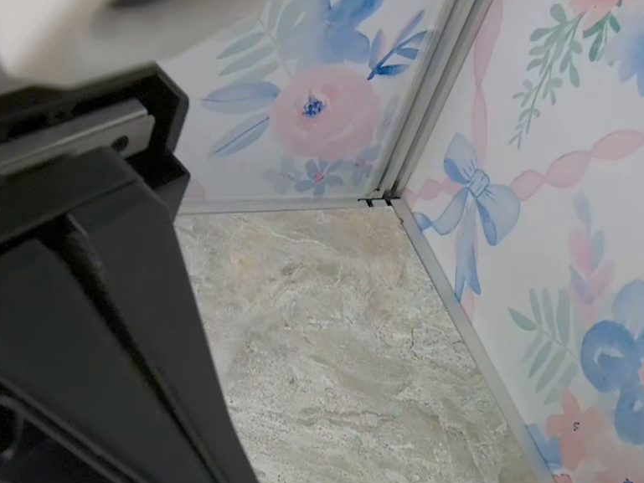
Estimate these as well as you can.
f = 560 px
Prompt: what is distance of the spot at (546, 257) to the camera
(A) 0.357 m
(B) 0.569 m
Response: (B)

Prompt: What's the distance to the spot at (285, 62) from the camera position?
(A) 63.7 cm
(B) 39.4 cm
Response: (A)

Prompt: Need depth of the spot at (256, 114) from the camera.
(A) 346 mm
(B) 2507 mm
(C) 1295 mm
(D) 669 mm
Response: (D)

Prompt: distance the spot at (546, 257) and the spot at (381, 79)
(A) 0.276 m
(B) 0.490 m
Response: (A)

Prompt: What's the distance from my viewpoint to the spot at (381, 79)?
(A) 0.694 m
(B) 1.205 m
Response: (A)

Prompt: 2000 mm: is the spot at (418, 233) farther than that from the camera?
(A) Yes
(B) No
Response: (B)

